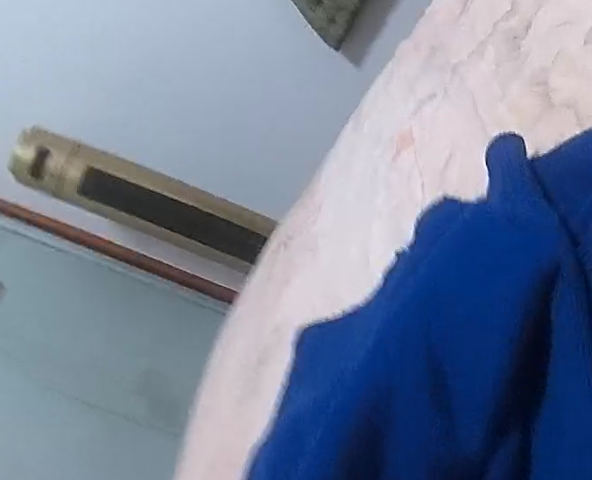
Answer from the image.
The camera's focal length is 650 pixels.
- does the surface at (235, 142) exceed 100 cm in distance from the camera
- Yes
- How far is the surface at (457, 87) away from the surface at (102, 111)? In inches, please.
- The distance is about 51.7 in.
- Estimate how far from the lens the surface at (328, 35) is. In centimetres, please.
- Approximately 136.6 cm.
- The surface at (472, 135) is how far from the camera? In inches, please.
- Around 12.9 in.
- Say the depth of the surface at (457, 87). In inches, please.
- I'd say 15.1 in.
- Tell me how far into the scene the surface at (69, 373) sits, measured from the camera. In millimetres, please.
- Roughly 1369 mm from the viewpoint.
